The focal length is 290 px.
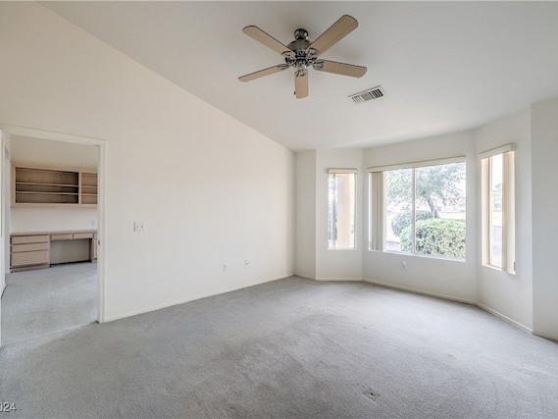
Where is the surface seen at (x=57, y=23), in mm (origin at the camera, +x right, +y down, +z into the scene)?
(-2446, -2056, 3110)

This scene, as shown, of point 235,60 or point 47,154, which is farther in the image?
point 47,154

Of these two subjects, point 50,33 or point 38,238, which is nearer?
point 50,33

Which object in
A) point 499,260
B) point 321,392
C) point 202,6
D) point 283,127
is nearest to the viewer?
point 321,392

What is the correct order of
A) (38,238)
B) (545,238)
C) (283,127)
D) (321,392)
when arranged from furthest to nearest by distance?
(38,238), (283,127), (545,238), (321,392)

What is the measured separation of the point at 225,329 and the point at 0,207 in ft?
8.59

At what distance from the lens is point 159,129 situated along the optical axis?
12.8 feet

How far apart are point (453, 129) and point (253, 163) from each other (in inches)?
125

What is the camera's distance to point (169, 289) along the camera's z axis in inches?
158

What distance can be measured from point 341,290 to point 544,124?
338 cm

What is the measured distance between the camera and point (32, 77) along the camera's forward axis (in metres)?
2.97

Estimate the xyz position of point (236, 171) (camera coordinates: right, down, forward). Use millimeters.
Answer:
(-721, -653, 4856)

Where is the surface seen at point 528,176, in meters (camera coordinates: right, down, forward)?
(2.84, -0.38, 3.30)

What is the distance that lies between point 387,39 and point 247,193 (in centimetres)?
313

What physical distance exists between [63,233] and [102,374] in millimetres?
5394

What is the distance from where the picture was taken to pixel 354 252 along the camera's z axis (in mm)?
5504

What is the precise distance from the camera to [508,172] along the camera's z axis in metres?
3.65

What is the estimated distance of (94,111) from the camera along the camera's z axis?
11.0 feet

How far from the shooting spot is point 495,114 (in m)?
3.58

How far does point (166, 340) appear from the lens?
9.69ft

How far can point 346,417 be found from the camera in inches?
74.8

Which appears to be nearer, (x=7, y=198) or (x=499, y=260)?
(x=499, y=260)

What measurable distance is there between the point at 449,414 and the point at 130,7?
4391mm
